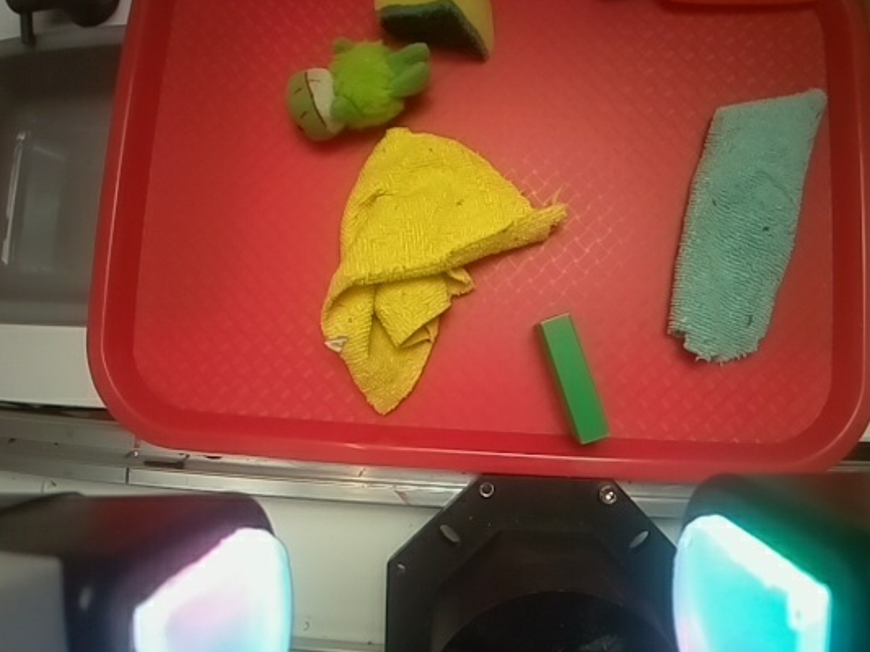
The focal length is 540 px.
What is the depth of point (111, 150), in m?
0.290
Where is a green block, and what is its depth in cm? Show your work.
Position in the image: (572, 377)
Endpoints: (553, 319), (595, 442)
Apparent span = √((595 − 553)² + (442 − 319)²) = 130 px
Real span ≈ 6.1 cm
Depth = focal length × real span / apparent span = 540 × 6.1 / 130 = 25.3 cm
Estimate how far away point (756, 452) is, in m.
0.267
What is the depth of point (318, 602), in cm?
28.2
